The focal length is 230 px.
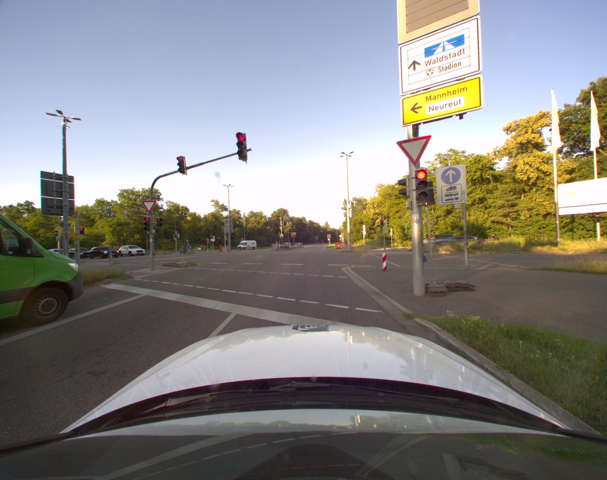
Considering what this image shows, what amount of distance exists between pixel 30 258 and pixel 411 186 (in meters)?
8.16

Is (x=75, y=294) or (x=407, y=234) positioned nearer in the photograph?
(x=75, y=294)

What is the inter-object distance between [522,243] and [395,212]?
1377 inches

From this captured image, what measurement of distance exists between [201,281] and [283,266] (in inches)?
198

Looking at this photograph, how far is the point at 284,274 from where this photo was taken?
32.6 feet

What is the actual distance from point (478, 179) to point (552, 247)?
32955mm

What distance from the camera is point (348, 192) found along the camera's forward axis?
112ft

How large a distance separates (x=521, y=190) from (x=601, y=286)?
4651 cm

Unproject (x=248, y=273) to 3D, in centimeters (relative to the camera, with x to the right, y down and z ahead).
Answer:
(-278, 160, 1057)

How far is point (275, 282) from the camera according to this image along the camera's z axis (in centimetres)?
823

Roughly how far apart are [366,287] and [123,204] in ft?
254

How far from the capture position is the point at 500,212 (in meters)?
35.5

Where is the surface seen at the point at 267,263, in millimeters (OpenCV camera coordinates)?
(-2730, 1662, 15423)

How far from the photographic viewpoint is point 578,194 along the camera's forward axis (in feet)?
50.0

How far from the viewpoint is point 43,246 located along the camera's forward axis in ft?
14.4

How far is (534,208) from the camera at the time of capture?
32.9 metres

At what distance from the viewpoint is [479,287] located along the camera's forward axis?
631 cm

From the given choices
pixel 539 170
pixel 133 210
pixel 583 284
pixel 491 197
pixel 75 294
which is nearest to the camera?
pixel 75 294

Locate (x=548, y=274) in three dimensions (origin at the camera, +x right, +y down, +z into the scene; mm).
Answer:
(8143, 1195, 7694)

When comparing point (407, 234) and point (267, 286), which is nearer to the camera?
point (267, 286)

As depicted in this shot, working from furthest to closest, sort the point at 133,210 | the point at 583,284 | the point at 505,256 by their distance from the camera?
1. the point at 133,210
2. the point at 505,256
3. the point at 583,284

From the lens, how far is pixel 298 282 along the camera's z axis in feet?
26.5
